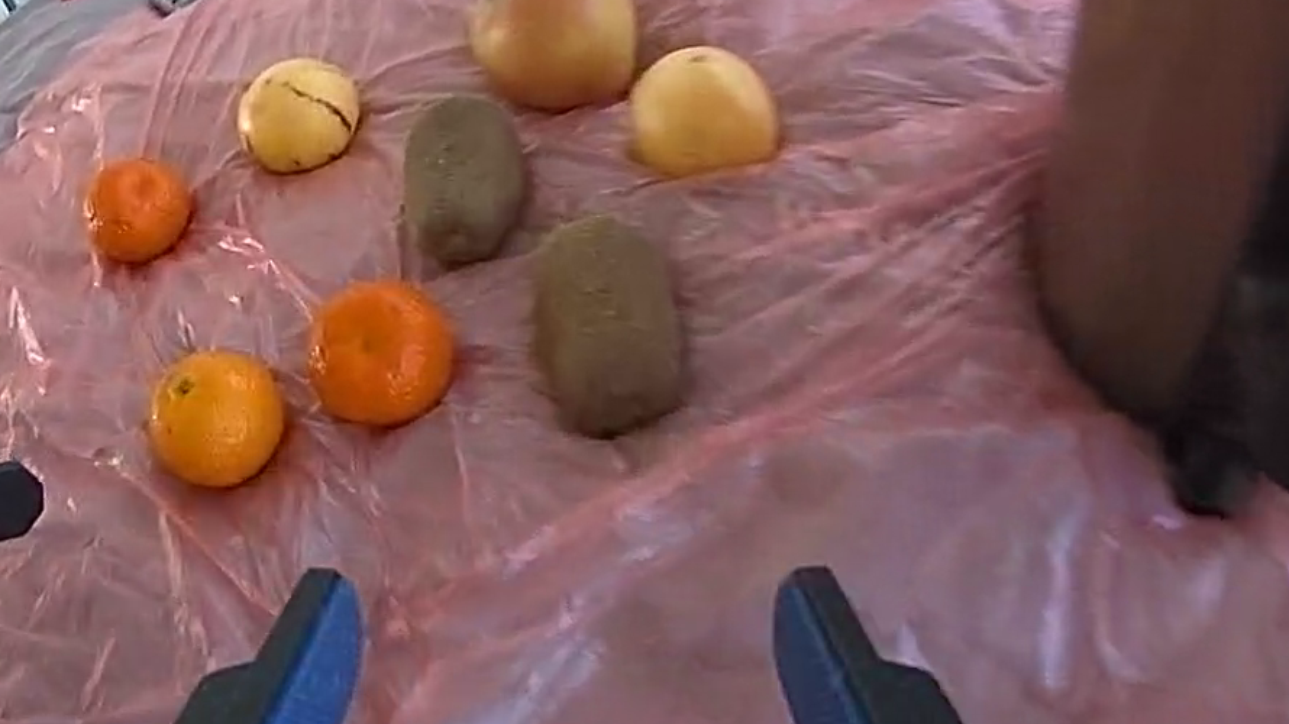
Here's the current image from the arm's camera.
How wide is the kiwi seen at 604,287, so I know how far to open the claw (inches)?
1.7 inches
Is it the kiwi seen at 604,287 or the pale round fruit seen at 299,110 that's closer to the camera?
the kiwi
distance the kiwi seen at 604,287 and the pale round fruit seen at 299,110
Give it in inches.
6.9 inches
